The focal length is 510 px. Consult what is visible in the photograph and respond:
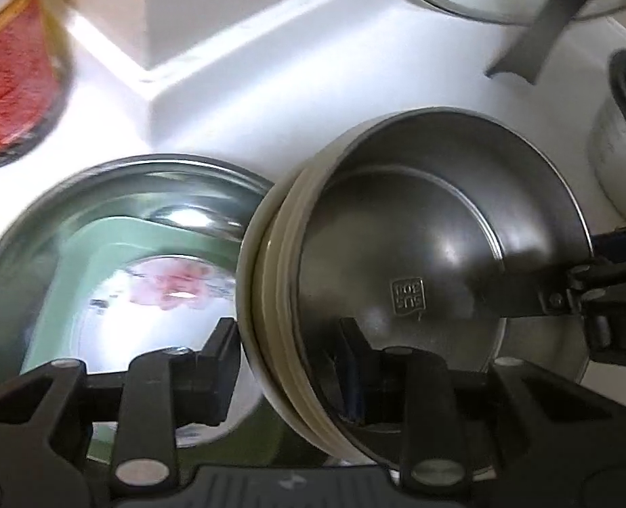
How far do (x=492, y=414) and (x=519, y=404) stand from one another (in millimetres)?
14

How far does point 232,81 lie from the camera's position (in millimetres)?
347

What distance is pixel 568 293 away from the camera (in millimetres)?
151

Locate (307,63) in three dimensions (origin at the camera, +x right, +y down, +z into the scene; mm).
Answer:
(-4, -160, 404)

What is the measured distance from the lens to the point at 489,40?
1.603 feet

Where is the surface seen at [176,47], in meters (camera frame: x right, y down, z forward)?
(-0.087, -0.131, 0.295)

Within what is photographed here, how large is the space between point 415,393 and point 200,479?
42 mm

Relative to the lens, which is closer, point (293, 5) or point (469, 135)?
point (469, 135)

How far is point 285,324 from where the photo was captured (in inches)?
4.60

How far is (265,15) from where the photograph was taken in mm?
341

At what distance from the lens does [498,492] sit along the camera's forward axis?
57 mm

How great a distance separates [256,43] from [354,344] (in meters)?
0.28

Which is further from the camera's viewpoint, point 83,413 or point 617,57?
point 617,57

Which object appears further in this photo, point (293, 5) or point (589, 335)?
point (293, 5)

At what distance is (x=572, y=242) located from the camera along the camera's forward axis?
15.3 cm

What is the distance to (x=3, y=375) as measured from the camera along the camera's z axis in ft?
0.74

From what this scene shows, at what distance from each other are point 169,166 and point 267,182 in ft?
0.20

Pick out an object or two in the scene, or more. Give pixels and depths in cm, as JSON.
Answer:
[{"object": "green square dish", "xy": [80, 291], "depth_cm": 26.8}, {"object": "steel basin", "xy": [12, 284], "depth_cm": 24.7}, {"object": "flowered plate", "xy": [162, 291], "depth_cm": 27.2}, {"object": "white counter", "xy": [304, 48], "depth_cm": 39.6}]
